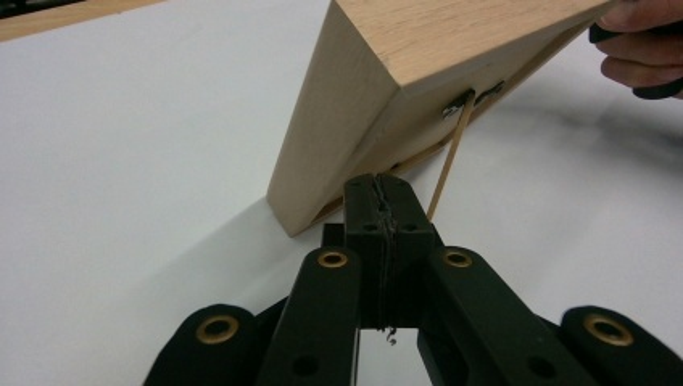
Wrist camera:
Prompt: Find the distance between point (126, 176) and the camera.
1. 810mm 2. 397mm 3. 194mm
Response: 3

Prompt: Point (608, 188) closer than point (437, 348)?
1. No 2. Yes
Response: 1

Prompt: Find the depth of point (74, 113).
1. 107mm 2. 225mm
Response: 2

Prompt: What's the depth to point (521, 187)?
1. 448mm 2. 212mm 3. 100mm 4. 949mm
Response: 2

